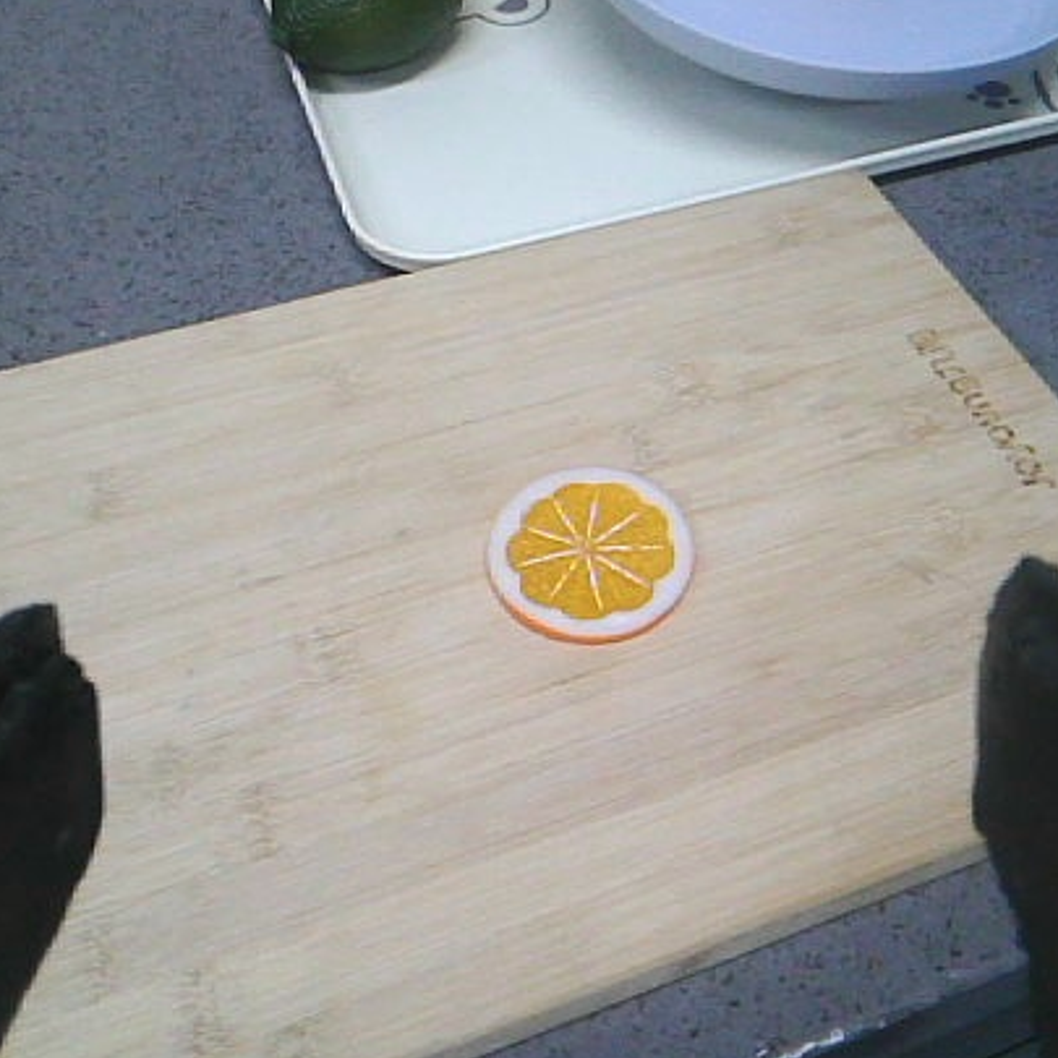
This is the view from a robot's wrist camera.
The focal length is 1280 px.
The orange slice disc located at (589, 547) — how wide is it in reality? 5.6 centimeters
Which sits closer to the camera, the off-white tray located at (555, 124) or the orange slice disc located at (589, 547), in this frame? the orange slice disc
